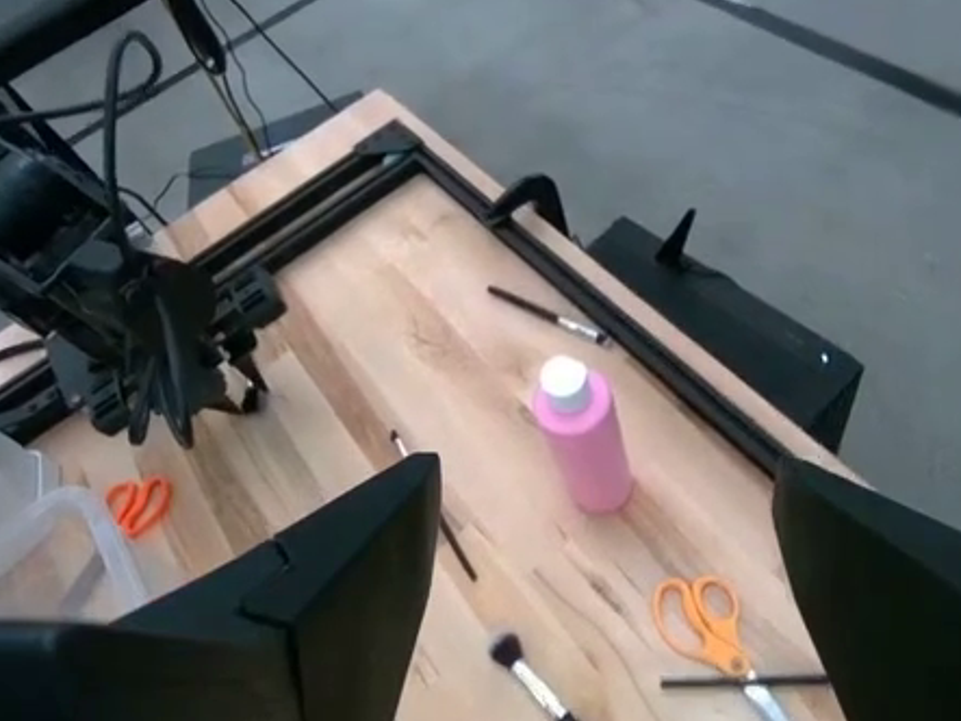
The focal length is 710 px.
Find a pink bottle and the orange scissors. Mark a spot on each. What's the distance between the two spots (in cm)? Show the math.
Pink bottle: pixel (573, 402), depth ~ 41.3 cm
Orange scissors: pixel (719, 650), depth ~ 46.3 cm
Gap in the image plane ~ 19.3 cm
Depth gap = 46.3 - 41.3 = 5.0 cm
Distance = sqrt(gap in the image plane**2 + depth gap**2) = sqrt(19.3**2 + 5.0**2) = 19.9 cm
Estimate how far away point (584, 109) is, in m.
2.18
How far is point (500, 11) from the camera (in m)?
2.56
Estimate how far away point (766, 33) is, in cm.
219.8
